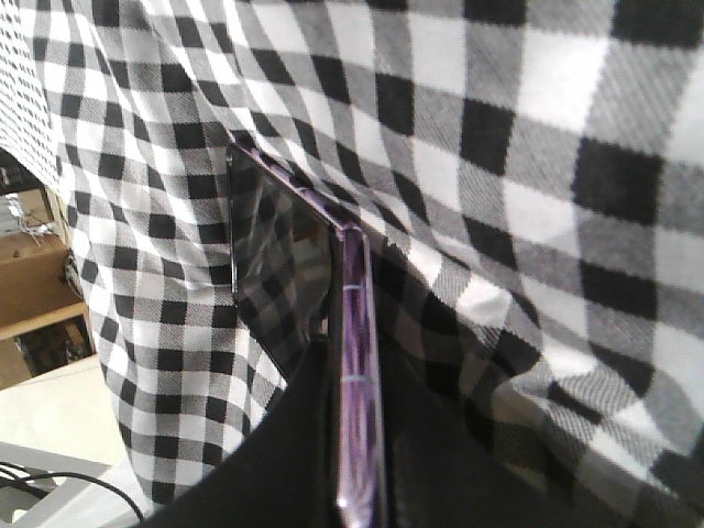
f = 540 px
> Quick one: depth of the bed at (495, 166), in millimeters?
82
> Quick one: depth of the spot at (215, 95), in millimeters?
163
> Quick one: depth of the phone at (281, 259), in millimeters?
167
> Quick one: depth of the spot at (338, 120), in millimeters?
107
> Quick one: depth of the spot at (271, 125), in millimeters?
144
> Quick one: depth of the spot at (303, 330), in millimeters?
163
